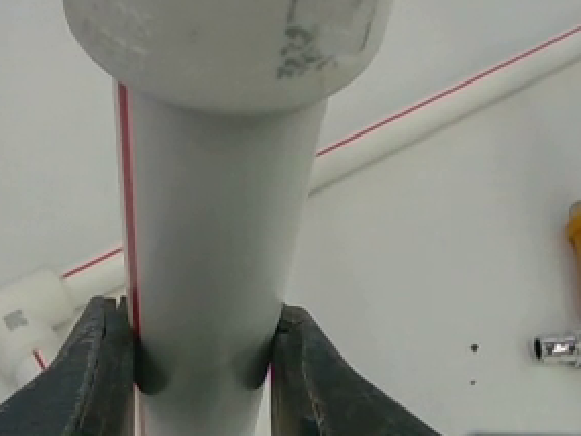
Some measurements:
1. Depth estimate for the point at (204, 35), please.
Approximately 6.9 centimeters.
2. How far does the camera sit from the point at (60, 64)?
Approximately 56.4 centimeters.
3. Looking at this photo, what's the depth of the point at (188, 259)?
Approximately 10.2 centimeters.
